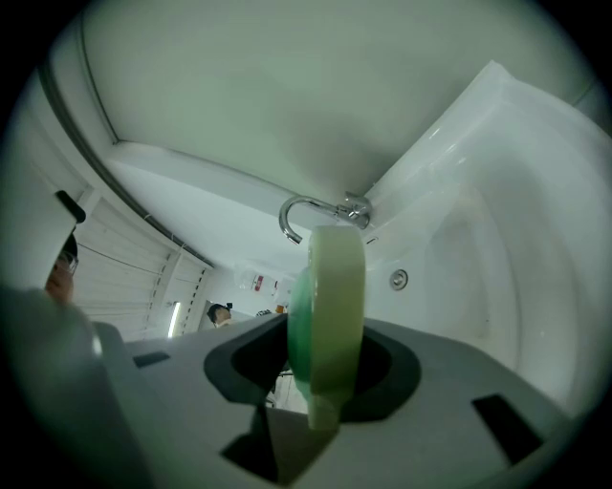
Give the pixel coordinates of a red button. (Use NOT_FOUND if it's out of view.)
NOT_FOUND
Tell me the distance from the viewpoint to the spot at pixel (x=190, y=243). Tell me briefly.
Somewhere near 2.05 metres.
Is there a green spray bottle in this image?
No.
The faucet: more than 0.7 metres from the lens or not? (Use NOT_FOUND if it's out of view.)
No.
